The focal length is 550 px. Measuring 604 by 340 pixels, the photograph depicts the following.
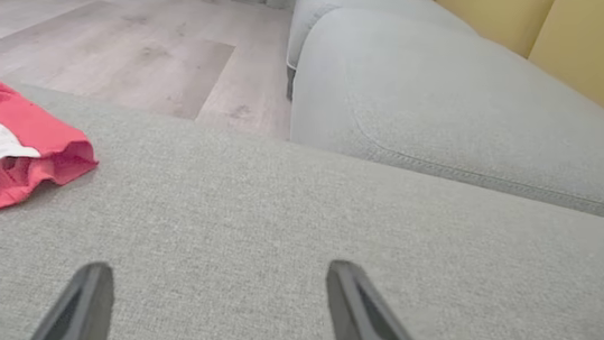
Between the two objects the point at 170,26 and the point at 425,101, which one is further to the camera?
the point at 170,26

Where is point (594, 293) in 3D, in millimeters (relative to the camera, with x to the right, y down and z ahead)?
(173, 74, 345)

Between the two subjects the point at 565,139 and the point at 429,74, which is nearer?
the point at 565,139

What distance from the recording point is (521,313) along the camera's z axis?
0.305m

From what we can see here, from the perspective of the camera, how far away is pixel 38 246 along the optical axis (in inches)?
9.87

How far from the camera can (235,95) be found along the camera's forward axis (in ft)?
5.961

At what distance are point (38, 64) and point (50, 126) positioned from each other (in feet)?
4.792

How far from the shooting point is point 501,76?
1.065 metres

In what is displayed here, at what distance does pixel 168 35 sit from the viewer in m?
2.327

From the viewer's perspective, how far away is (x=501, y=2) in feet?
6.616

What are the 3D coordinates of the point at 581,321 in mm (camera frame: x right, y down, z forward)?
(151, 83, 313)

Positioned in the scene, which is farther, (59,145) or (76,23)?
(76,23)

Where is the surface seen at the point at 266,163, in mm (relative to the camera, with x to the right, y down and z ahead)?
(-27, -4, 412)

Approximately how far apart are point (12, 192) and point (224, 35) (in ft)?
7.884

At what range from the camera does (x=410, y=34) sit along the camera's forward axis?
1.275 meters

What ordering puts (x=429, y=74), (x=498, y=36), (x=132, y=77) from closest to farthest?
(x=429, y=74), (x=132, y=77), (x=498, y=36)

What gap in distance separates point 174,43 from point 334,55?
133.1cm

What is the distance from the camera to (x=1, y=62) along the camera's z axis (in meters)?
1.545

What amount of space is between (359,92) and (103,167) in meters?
0.536

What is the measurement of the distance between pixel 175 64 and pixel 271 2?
75.67 inches

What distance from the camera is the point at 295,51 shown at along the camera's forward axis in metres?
1.864

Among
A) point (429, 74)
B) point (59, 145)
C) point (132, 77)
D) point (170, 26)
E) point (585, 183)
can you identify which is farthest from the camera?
point (170, 26)

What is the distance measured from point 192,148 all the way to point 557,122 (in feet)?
2.023
